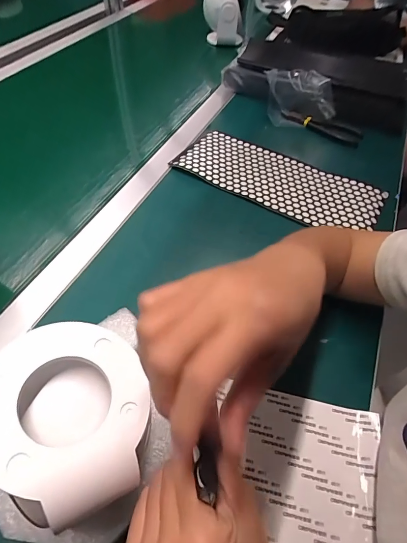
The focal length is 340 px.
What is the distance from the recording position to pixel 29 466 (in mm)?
168

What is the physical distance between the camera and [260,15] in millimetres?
1186

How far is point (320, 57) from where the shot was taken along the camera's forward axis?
77.0 cm

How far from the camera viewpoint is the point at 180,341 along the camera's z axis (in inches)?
5.69

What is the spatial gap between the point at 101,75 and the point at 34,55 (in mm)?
413

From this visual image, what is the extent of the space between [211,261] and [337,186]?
24.3 centimetres

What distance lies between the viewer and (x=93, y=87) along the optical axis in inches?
47.56

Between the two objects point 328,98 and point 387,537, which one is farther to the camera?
point 328,98

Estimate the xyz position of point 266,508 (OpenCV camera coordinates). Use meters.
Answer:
(0.051, 0.193, 0.278)

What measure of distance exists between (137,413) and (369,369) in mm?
265

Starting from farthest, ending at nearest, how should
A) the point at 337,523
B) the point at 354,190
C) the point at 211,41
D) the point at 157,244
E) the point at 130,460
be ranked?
1. the point at 211,41
2. the point at 354,190
3. the point at 157,244
4. the point at 337,523
5. the point at 130,460

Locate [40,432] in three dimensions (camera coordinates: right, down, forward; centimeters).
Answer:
(-9.2, 9.1, 19.2)

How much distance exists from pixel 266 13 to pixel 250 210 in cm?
109.0

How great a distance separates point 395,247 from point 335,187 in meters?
0.254

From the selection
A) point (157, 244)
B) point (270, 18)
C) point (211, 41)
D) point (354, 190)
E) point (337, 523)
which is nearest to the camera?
point (337, 523)

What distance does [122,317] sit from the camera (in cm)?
33.4

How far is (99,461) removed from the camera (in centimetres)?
17.9

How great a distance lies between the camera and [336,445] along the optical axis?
1.018 feet

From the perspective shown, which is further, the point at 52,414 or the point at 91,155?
the point at 91,155

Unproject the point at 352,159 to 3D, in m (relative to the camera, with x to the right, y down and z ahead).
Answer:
(0.300, -0.226, 0.689)

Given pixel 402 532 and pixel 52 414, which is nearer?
pixel 52 414

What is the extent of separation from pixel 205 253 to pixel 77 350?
0.921ft

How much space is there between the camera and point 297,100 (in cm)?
65.2
